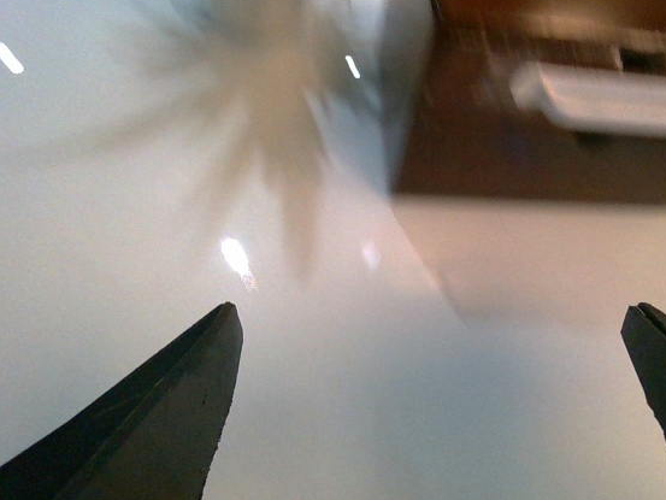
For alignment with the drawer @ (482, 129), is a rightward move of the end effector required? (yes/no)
Yes.

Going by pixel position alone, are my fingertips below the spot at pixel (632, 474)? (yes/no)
No.

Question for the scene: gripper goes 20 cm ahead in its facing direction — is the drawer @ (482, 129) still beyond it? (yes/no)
Yes.

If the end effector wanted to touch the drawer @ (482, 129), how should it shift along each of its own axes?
Right by 7.6 cm, down by 7.0 cm, forward by 31.9 cm.

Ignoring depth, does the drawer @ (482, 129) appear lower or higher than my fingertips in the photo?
Higher.

